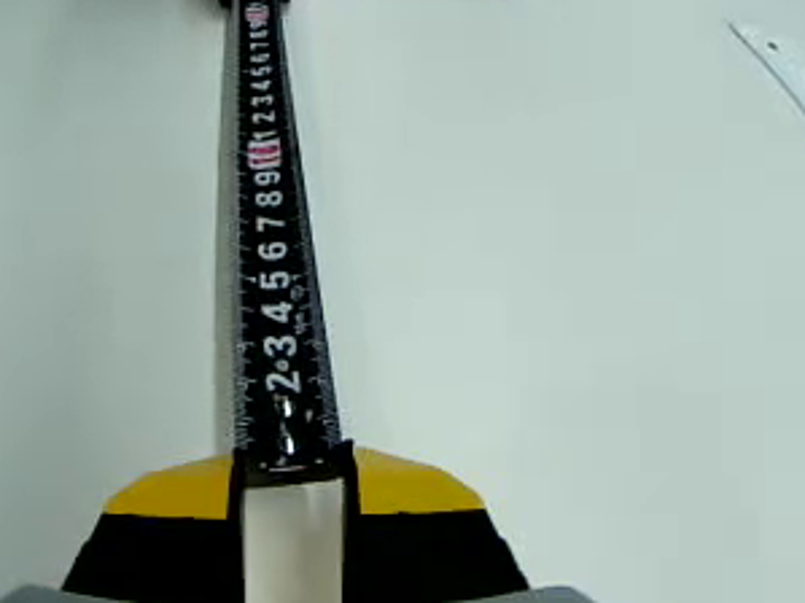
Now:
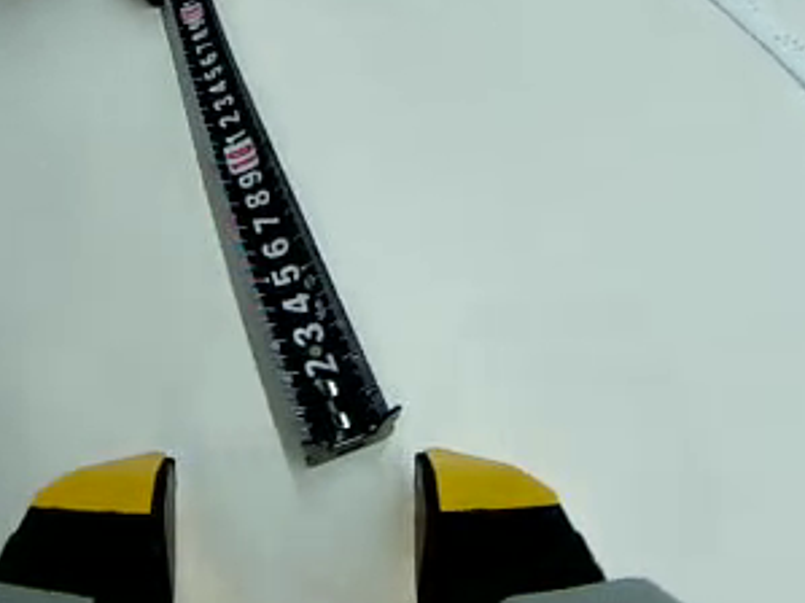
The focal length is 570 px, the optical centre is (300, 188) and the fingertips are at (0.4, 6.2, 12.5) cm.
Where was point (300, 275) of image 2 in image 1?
[289, 284]
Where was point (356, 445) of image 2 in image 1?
[299, 476]
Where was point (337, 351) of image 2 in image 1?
[305, 371]
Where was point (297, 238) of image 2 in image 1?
[297, 246]
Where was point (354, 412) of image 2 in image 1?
[304, 438]
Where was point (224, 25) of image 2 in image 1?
[288, 33]
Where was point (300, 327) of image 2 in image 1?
[273, 336]
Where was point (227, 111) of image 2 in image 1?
[263, 109]
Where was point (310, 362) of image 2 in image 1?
[273, 374]
